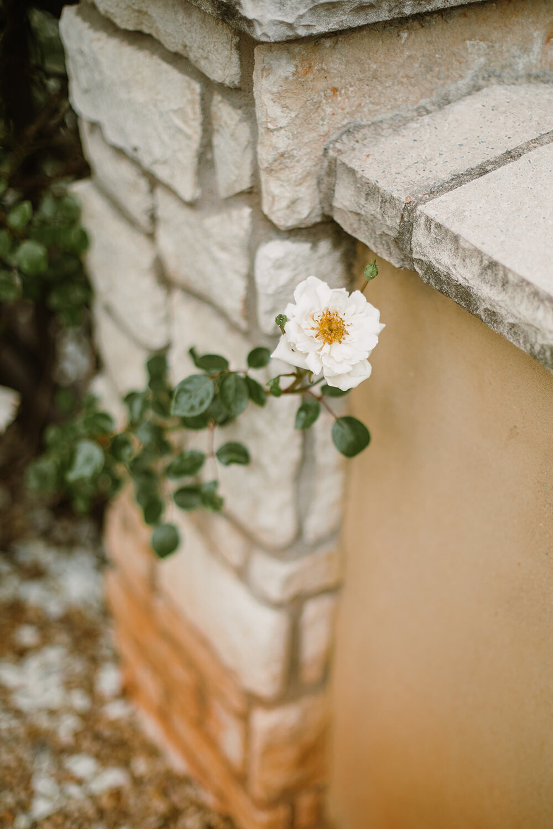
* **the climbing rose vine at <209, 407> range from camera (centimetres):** 67.3
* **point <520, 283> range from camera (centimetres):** 50.8
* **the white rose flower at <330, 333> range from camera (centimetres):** 56.2
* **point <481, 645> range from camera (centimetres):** 65.6
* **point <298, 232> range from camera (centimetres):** 62.8
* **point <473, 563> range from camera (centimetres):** 64.4
